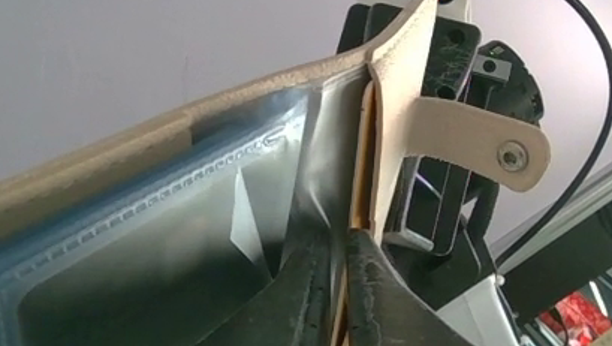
> I want to know how far the point at x=433, y=126 is from the camera. Answer in a sentence.
In camera coordinates, the point at x=433, y=126 has a depth of 0.200 meters.
> Could you estimate how far the point at x=77, y=219 is from the camera? Answer in a sentence.
Relative to the camera, the point at x=77, y=219 sits at a depth of 0.095 meters.
> How much distance separates the camera from the point at x=226, y=336? Answer in a sentence.
Seen from the camera, the point at x=226, y=336 lies at a depth of 0.087 meters.
> Tell me the distance from the camera to the point at x=518, y=181. Answer in a sentence.
The point at x=518, y=181 appears at a camera distance of 0.189 meters.
> What depth does the camera see the point at x=528, y=108 at? Answer in a sentence.
The z-distance from the camera to the point at x=528, y=108 is 0.361 meters.
